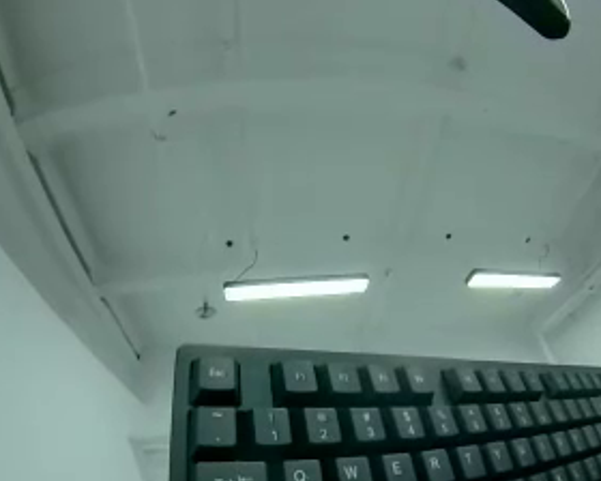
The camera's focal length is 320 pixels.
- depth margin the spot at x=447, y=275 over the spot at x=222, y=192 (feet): 3
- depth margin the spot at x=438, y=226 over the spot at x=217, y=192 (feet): 2
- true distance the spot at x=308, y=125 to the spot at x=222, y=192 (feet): 3
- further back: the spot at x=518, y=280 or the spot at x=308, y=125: spot at x=518, y=280
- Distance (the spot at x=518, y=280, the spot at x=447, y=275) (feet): 3
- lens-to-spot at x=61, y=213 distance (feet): 8
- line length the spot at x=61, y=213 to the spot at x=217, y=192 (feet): 4
